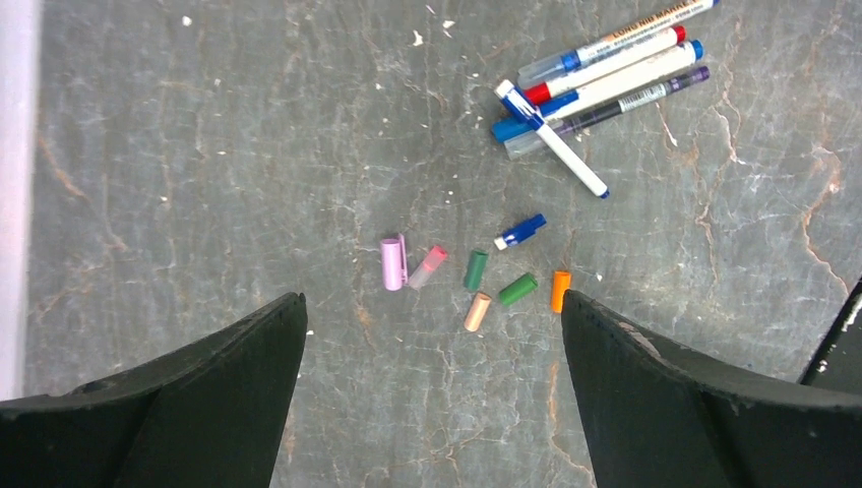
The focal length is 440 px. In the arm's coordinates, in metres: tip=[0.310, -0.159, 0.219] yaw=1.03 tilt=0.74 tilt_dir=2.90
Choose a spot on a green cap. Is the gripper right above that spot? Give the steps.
Green cap: at (480, 256)
Where the gripper would land: (501, 221)
Gap right in the picture: about -0.015 m
Gap up in the picture: about -0.027 m
Picture right, in the arm's axes = (cos(yaw), sin(yaw)) = (cos(1.03), sin(1.03)) = (0.515, 0.857)
Picture up, in the arm's axes = (-sin(yaw), cos(yaw)) = (-0.857, 0.515)
Move = gap right * picture right + gap up * picture up = -0.015 * (0.515, 0.857) + (-0.027) * (-0.857, 0.515) = (0.015, -0.027) m
New position = tip + move = (0.310, -0.159) + (0.015, -0.027) = (0.325, -0.186) m
Distance to move = sqrt(0.015^2 + (-0.027)^2) = 0.031 m
Lined up (within 0.02 m)? 0.031 >= 0.02, so no
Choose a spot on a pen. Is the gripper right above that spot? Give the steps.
Pen: at (510, 96)
Where the gripper would land: (501, 221)
Gap right in the picture: about 0.008 m
Gap up in the picture: about 0.090 m
Picture right, in the arm's axes = (cos(yaw), sin(yaw)) = (cos(1.03), sin(1.03)) = (0.515, 0.857)
Picture up, in the arm's axes = (-sin(yaw), cos(yaw)) = (-0.857, 0.515)
Move = gap right * picture right + gap up * picture up = 0.008 * (0.515, 0.857) + 0.090 * (-0.857, 0.515) = (-0.073, 0.053) m
New position = tip + move = (0.310, -0.159) + (-0.073, 0.053) = (0.237, -0.106) m
Distance to move = sqrt((-0.073)^2 + 0.053^2) = 0.090 m
Lined up (within 0.02 m)? 0.090 >= 0.02, so no
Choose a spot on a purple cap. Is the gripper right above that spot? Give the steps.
Purple cap: at (393, 253)
Where the gripper would land: (501, 221)
Gap right in the picture: about -0.082 m
Gap up in the picture: about -0.025 m
Picture right, in the arm's axes = (cos(yaw), sin(yaw)) = (cos(1.03), sin(1.03)) = (0.515, 0.857)
Picture up, in the arm's axes = (-sin(yaw), cos(yaw)) = (-0.857, 0.515)
Move = gap right * picture right + gap up * picture up = -0.082 * (0.515, 0.857) + (-0.025) * (-0.857, 0.515) = (-0.021, -0.083) m
New position = tip + move = (0.310, -0.159) + (-0.021, -0.083) = (0.289, -0.242) m
Distance to move = sqrt((-0.021)^2 + (-0.083)^2) = 0.086 m
Lined up (within 0.02 m)? 0.086 >= 0.02, so no
